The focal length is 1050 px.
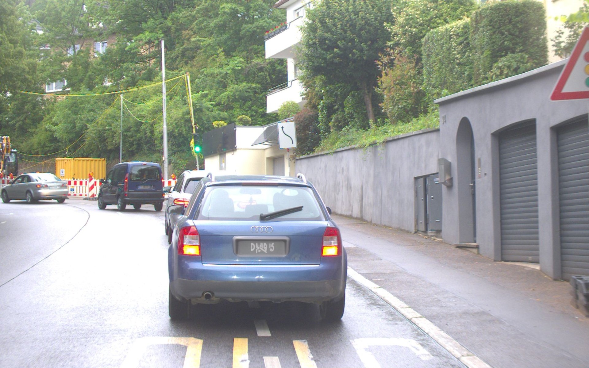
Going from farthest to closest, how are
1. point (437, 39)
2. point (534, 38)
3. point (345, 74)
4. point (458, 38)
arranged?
point (345, 74) > point (437, 39) > point (458, 38) > point (534, 38)

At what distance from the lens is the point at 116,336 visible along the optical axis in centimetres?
935

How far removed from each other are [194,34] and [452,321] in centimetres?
5535

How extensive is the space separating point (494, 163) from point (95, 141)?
51.5m

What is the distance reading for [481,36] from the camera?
2075 centimetres

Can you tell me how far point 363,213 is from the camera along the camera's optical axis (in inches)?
1082

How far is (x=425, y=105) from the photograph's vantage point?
2656 cm

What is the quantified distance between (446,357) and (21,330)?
3.89m

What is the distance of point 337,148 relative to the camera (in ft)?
101

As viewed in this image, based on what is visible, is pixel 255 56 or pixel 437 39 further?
pixel 255 56

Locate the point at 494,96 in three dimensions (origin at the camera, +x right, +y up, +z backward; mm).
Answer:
(3197, 1312, -16600)

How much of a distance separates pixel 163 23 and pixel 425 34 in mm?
42631

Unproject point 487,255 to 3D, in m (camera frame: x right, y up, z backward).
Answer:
(3.15, -1.21, -16.98)

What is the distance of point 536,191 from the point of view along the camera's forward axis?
15.3 m

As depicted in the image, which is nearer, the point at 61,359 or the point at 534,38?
the point at 61,359

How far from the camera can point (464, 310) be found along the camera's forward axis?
1112cm

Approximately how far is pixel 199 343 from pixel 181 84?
172ft

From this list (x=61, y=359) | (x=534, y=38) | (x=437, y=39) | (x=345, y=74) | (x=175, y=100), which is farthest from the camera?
(x=175, y=100)

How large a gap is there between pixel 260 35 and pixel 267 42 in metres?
0.75

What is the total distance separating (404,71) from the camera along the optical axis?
26882 mm

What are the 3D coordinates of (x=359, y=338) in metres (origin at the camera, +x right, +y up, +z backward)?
(0.61, -1.43, -9.53)

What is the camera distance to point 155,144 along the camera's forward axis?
60407mm

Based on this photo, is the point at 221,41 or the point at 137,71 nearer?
the point at 221,41
